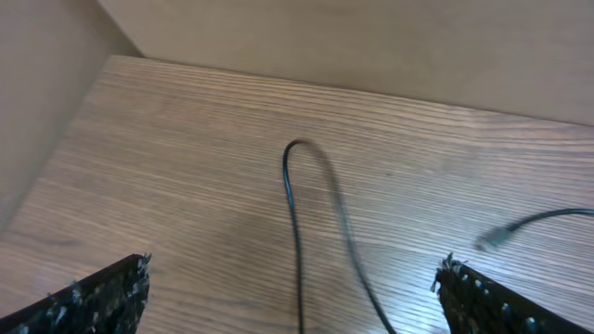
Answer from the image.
How much distance separates the camera from the spot at (209, 133) (mm)? Number only. 371
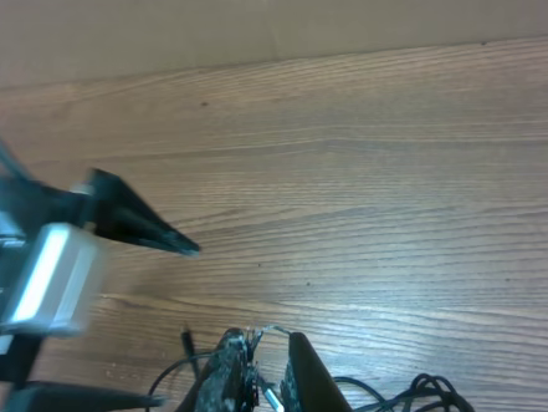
How much distance separates the camera from the spot at (175, 82) (mm)? Number only. 667
